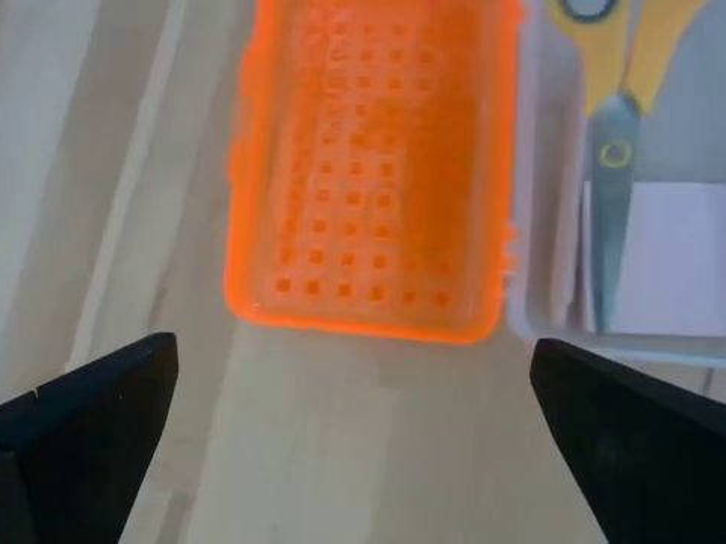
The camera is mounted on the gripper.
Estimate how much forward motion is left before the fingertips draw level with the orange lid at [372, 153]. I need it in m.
0.185 m
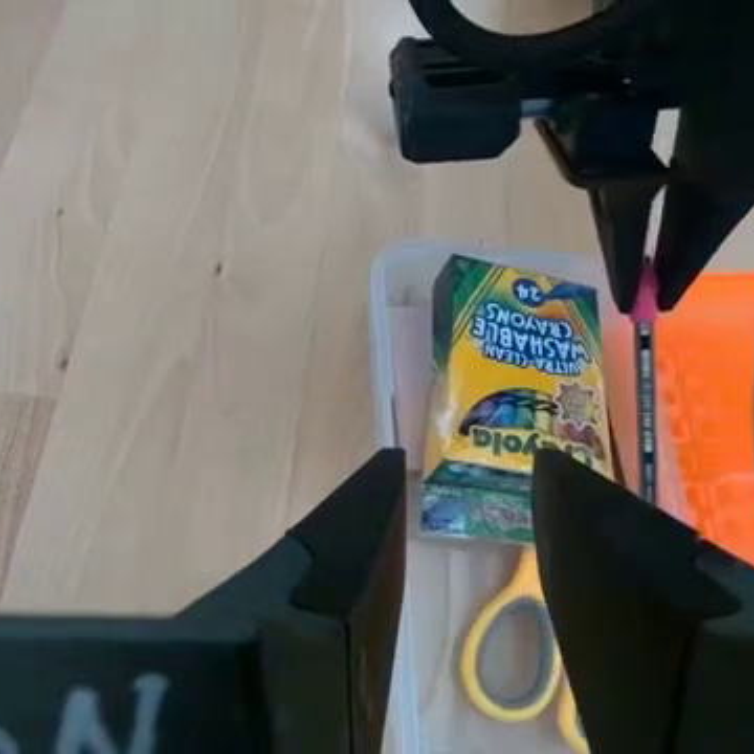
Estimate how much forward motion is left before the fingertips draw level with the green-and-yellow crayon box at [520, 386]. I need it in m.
0.162 m
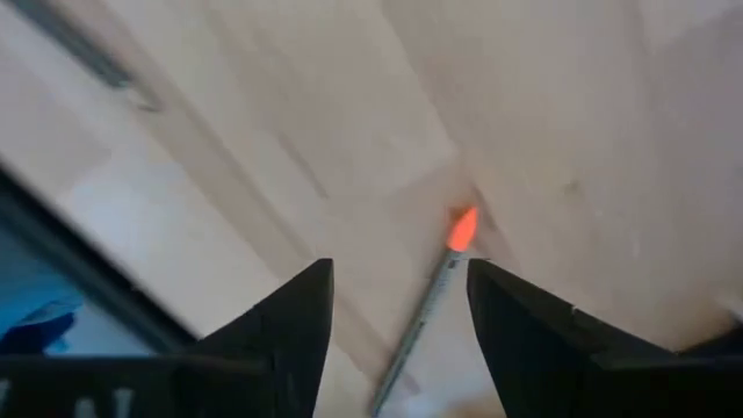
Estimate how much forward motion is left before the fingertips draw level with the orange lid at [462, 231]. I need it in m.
0.094 m
